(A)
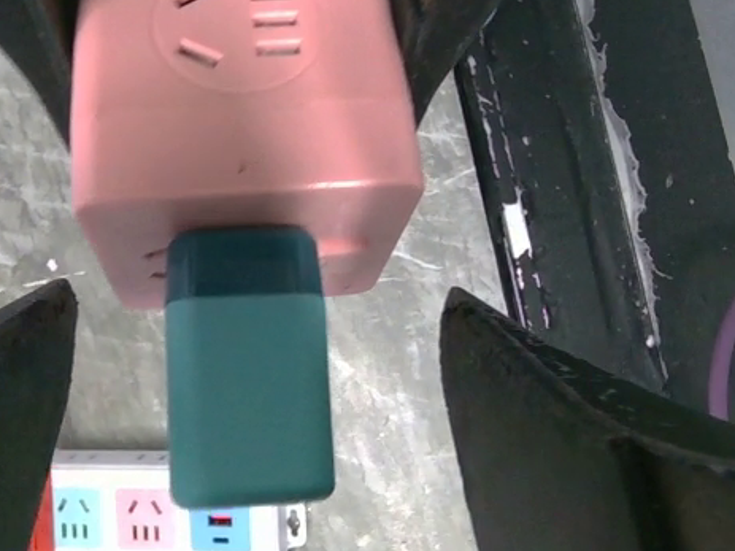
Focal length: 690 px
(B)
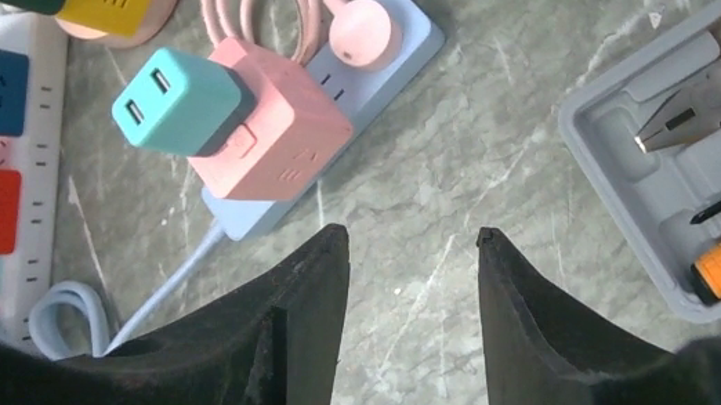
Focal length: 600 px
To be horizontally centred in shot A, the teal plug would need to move right.
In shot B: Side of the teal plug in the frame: left.
